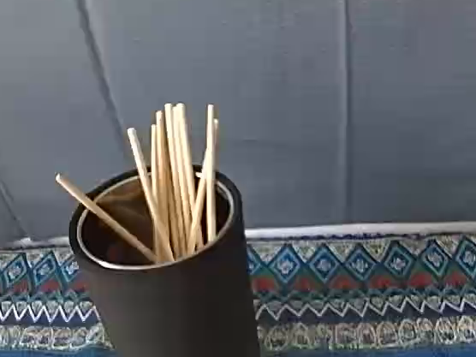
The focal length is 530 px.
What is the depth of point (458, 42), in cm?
39.1
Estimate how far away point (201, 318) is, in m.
0.320
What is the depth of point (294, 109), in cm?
44.8
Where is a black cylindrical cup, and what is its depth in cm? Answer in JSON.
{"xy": [177, 321], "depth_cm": 31.5}
